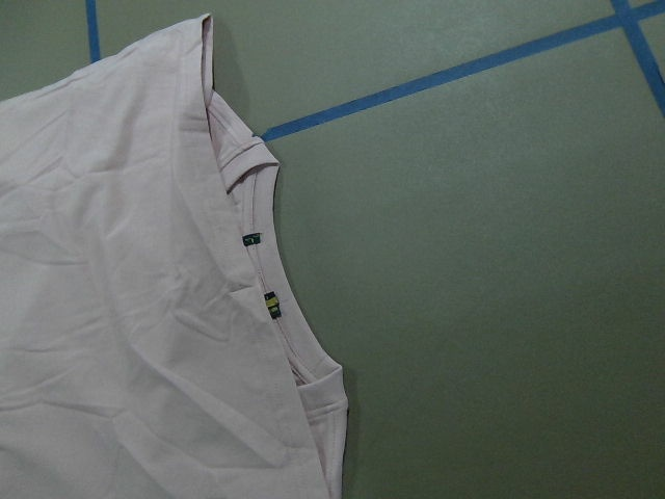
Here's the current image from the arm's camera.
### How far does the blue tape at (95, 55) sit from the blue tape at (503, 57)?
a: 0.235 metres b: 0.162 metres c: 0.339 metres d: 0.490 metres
c

